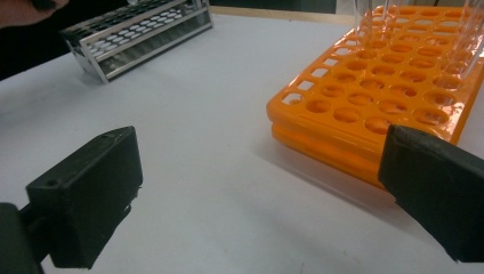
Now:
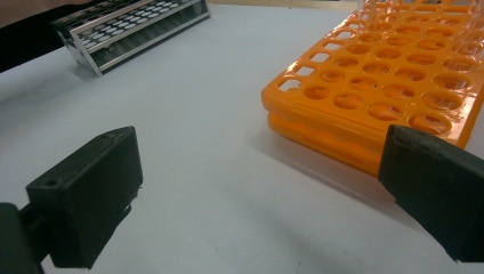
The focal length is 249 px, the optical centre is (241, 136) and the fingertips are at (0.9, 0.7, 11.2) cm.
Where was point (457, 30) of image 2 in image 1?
[445, 50]
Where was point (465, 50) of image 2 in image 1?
[452, 69]
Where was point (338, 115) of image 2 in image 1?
[337, 128]
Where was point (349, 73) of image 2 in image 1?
[348, 89]
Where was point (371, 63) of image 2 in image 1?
[368, 79]
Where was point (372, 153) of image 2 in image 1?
[369, 163]
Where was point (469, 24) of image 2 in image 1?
[456, 44]
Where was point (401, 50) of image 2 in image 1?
[395, 68]
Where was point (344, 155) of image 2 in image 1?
[344, 165]
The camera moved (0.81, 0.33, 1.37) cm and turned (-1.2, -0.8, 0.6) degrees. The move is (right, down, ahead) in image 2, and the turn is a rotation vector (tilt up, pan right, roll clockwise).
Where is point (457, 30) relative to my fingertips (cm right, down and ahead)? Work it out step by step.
In image 1: (445, 50)
Lens distortion: small
With the camera's turn undone = (445, 50) rotated by (1.2, 0.8, -0.6) degrees = (452, 41)
Shift in y = 41 - 30 = 11 px
Pixels from centre = 41 - 136 = -95 px
Depth = (focal length × move down - pixels from centre × move ahead) / shift = (249 × 0.33 - (-95) × 1.37) / 11 = (82.17 - (-130.15)) / 11 = 212.32 / 11 = 19.3 cm
Right of the camera ≈ 16.9 cm
Down from the camera ≈ -8.3 cm
Offset = (right, down, depth) - fingertips = (16.9, -8.3, 19.3) - (0.9, 0.7, 11.2) = (16.0, -9.0, 8.1) cm
Between the fingers? no
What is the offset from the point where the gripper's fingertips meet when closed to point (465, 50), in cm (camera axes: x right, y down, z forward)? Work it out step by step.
In image 1: (452, 69)
Lens distortion: small
With the camera's turn undone = (452, 69) rotated by (1.2, 0.8, -0.6) degrees = (459, 60)
Shift in y = 60 - 50 = 10 px
Pixels from centre = 60 - 136 = -76 px
Depth = (focal length × move down - pixels from centre × move ahead) / shift = (249 × 0.33 - (-76) × 1.37) / 10 = (82.17 - (-104.12)) / 10 = 186.29 / 10 = 18.6 cm
Right of the camera ≈ 16.9 cm
Down from the camera ≈ -6.5 cm
Offset = (right, down, depth) - fingertips = (16.9, -6.5, 18.6) - (0.9, 0.7, 11.2) = (16.0, -7.2, 7.4) cm
Between the fingers? no
